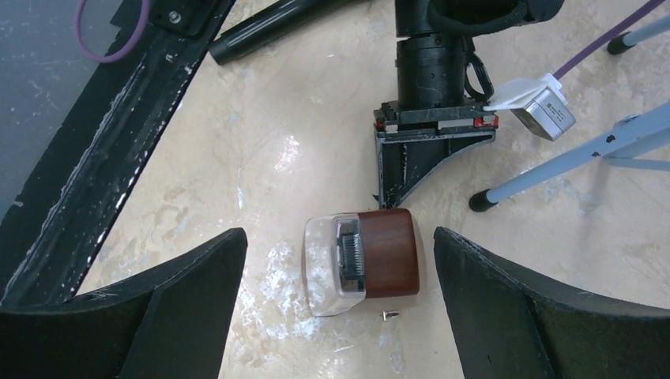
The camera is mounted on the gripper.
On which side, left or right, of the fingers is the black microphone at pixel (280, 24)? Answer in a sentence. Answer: With the gripper as reference, the black microphone at pixel (280, 24) sits to the left.
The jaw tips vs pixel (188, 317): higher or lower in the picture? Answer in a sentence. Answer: The jaw tips are higher in the picture.
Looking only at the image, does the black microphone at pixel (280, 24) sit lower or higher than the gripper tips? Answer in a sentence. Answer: In the image, the black microphone at pixel (280, 24) appears higher than the gripper tips.
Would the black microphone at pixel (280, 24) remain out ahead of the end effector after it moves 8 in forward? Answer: Yes
